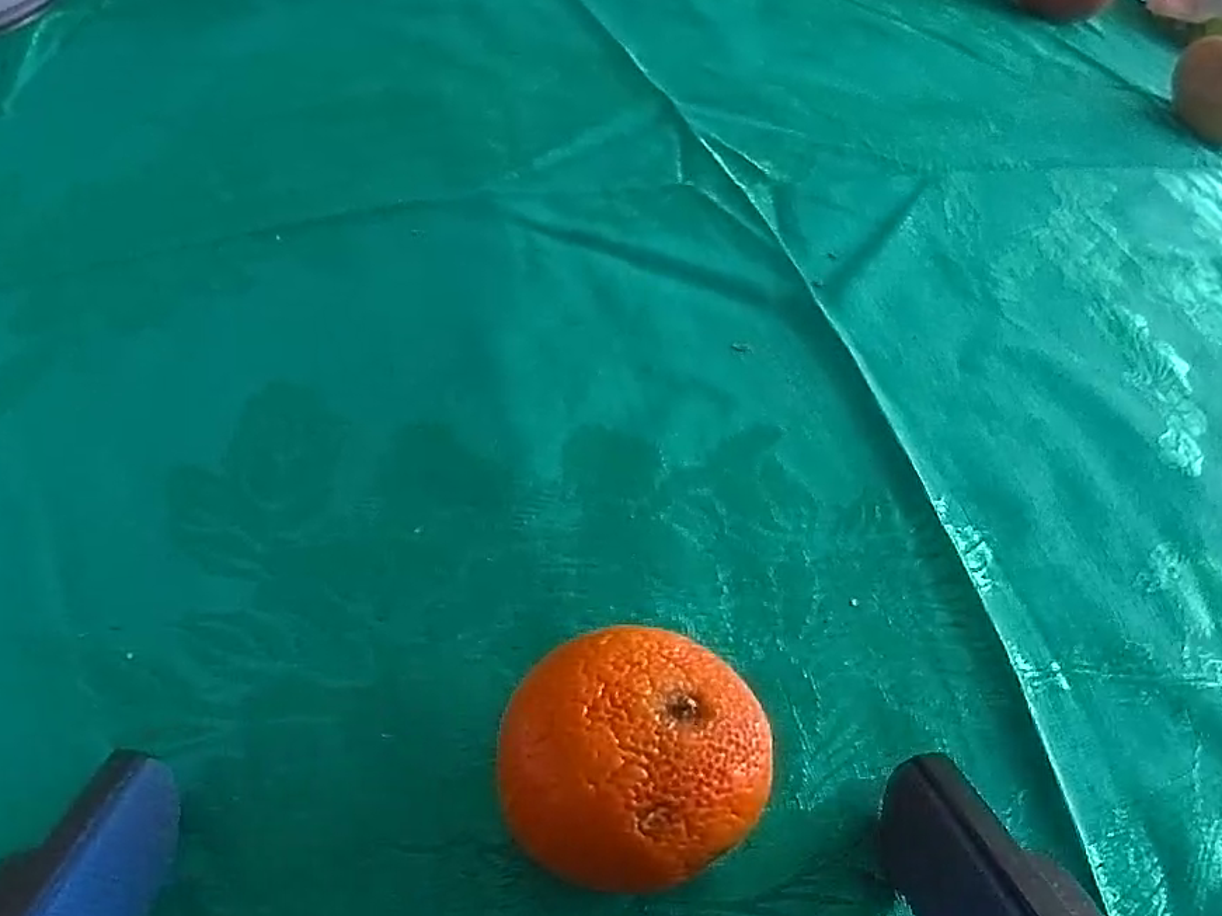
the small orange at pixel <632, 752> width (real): 0.032m
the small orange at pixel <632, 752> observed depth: 0.090m
